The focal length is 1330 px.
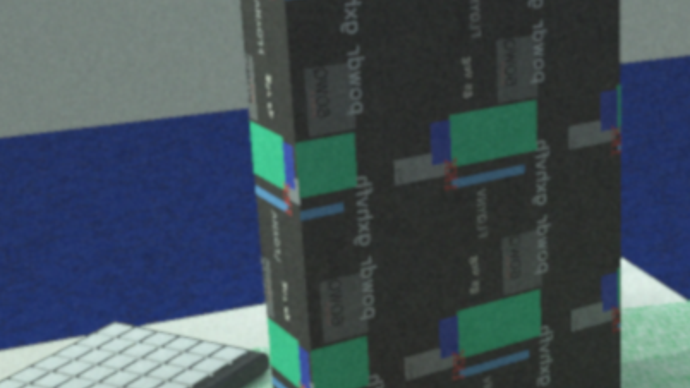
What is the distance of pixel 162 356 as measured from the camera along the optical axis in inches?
34.29

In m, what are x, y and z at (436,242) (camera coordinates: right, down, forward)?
(0.048, 0.026, 0.701)

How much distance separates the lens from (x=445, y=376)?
72.5 cm

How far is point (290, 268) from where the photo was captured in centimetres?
68.5

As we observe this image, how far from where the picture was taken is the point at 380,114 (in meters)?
0.67

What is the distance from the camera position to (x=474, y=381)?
2.410 feet

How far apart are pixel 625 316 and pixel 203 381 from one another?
0.29 metres

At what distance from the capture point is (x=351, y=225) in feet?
2.21

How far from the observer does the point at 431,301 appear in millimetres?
709

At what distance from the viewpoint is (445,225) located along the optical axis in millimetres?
701

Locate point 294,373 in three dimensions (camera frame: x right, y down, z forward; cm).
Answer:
(-2.6, 9.4, 70.9)

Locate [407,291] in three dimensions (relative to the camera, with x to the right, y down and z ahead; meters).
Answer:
(0.033, 0.051, 0.700)

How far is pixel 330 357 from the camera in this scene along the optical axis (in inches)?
27.11
